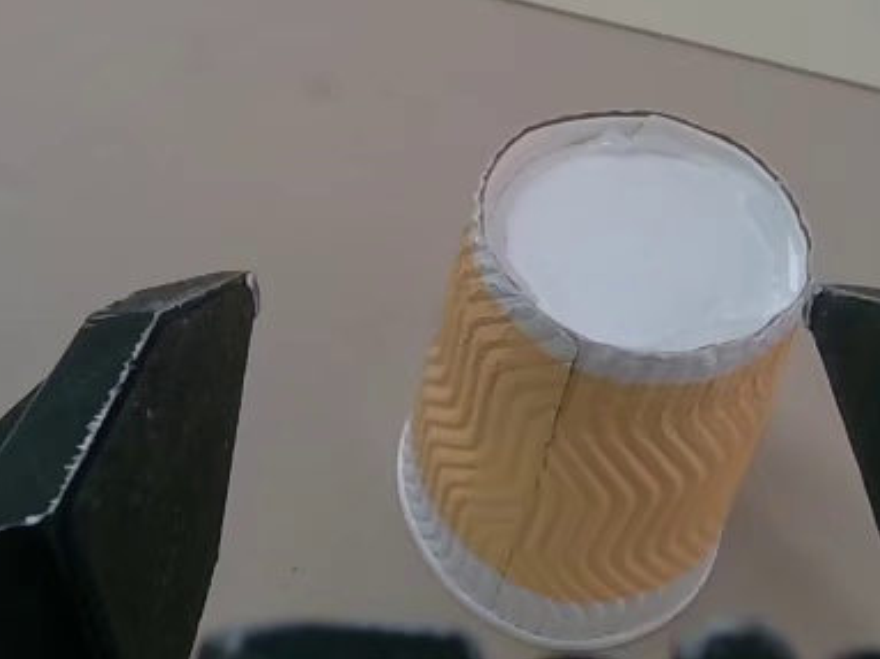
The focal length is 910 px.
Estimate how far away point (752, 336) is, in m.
0.131
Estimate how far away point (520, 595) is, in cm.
16.5
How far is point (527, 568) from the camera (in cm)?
16.0
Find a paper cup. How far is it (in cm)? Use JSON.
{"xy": [628, 283], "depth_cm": 13.7}
